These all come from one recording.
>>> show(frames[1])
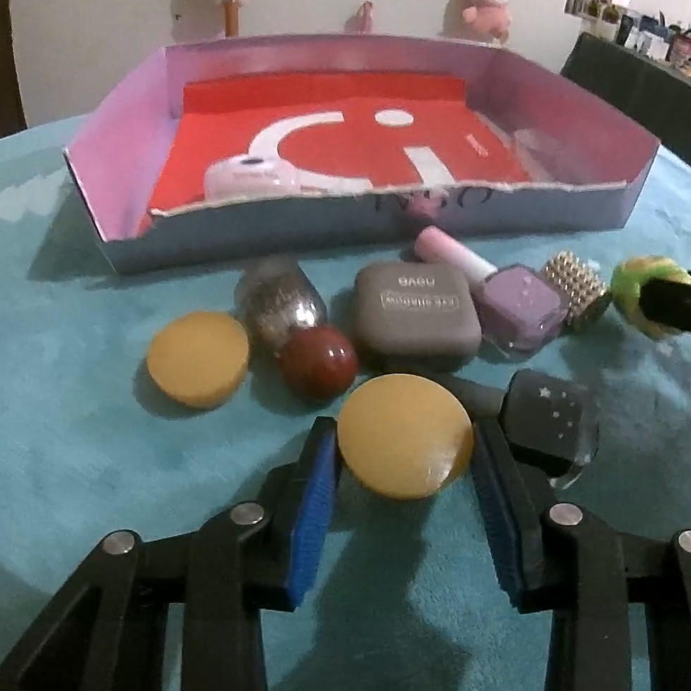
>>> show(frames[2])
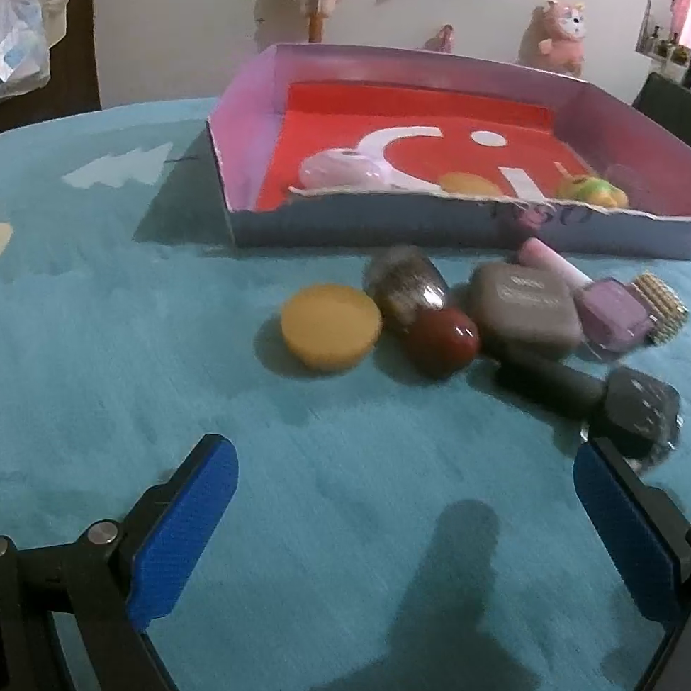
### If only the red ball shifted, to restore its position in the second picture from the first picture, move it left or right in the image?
Right.

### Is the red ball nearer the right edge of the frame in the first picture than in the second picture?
No.

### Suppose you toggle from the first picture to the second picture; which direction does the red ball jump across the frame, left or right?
Right.

